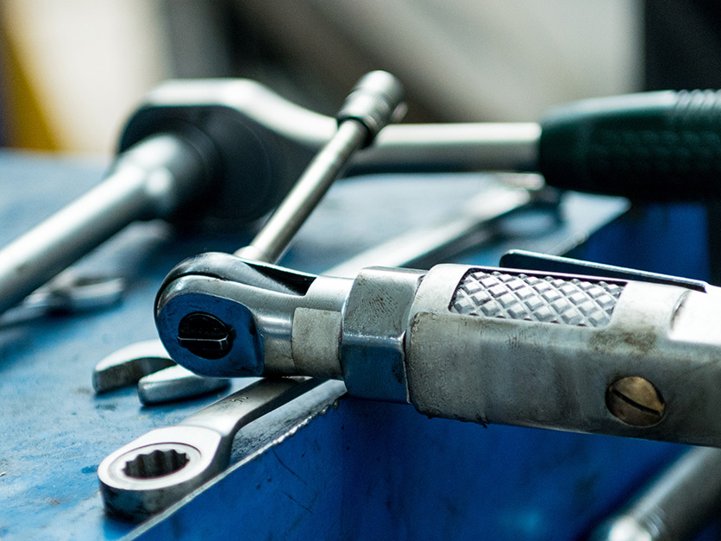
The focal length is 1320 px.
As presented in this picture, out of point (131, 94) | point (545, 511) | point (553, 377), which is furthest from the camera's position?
point (131, 94)

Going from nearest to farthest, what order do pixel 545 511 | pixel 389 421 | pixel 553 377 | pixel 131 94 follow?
1. pixel 553 377
2. pixel 389 421
3. pixel 545 511
4. pixel 131 94

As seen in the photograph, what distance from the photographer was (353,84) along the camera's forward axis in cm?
291

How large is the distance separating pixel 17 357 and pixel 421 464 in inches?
8.1

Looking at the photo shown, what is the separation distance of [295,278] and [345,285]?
0.03 metres

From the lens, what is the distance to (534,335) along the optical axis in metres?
0.44

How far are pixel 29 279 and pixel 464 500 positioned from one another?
23 centimetres

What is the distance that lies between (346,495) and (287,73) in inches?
102

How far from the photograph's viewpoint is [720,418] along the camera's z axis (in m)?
0.42

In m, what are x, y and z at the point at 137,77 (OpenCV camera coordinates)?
(-0.45, -0.39, 2.69)

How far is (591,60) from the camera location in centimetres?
302

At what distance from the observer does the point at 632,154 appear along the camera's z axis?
683mm

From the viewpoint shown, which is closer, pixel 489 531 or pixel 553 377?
pixel 553 377

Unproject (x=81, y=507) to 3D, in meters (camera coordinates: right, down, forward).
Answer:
(-0.09, 0.08, 0.45)

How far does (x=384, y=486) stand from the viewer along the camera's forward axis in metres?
0.52

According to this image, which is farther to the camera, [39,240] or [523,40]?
[523,40]

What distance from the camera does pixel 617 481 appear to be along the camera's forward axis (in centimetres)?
73

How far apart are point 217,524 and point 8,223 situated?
44 centimetres

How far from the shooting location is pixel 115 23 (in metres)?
2.77

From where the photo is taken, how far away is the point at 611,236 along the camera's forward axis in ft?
2.33

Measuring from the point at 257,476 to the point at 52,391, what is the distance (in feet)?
0.53

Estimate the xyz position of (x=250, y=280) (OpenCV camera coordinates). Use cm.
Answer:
(-4, 0, 50)

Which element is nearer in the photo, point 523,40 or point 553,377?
point 553,377
